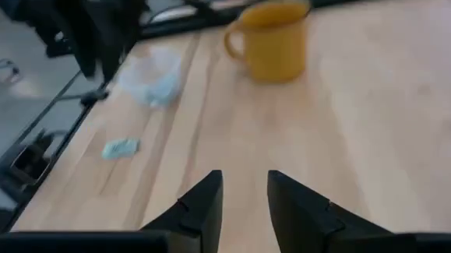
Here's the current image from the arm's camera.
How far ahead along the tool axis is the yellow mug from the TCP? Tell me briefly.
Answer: Still 27.9 cm.
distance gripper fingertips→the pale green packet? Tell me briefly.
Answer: About 30.7 cm from the pale green packet.
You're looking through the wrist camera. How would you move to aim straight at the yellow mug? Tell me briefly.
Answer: Roughly 7.0 cm to the right and 6.2 cm up.
